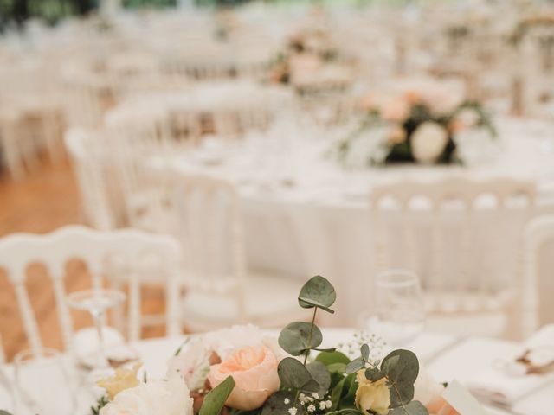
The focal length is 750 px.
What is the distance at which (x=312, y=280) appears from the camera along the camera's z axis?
94 cm

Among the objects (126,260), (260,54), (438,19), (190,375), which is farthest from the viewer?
(438,19)

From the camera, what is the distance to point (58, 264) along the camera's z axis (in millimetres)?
2035

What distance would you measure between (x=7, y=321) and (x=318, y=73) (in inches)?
84.8

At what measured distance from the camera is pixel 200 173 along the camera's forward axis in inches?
101

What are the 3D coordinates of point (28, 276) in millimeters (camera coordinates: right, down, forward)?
(-1509, 417, 4566)

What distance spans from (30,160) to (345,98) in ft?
14.5

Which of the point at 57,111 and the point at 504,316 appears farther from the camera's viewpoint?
the point at 57,111

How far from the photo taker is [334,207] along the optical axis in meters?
2.71

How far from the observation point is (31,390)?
1478 mm

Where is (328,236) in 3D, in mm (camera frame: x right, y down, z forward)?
(191, 107, 2789)

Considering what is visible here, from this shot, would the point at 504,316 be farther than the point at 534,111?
No

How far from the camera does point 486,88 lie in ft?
24.1

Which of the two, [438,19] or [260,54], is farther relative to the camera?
[438,19]

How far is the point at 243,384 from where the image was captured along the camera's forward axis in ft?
2.94

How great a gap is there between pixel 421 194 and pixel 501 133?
4.85 feet

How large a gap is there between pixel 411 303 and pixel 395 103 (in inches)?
73.7

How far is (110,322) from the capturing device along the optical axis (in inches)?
144

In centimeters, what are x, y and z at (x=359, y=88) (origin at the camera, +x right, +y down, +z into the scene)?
(58, -84, 529)

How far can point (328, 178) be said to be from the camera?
3.04 meters

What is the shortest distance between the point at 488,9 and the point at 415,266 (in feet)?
30.3

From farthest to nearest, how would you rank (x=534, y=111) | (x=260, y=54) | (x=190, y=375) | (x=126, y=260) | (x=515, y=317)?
(x=260, y=54) → (x=534, y=111) → (x=515, y=317) → (x=126, y=260) → (x=190, y=375)

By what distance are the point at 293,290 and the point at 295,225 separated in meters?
0.25
